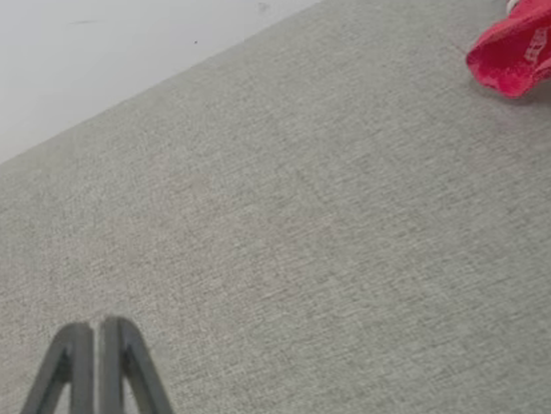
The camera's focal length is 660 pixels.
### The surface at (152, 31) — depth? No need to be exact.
The depth is 60cm.

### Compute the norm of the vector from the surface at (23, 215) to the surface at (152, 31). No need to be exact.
Estimated: 32cm.

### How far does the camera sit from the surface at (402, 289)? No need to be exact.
22cm from the camera.

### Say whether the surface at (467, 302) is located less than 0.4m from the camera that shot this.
yes

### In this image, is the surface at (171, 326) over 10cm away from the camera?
yes

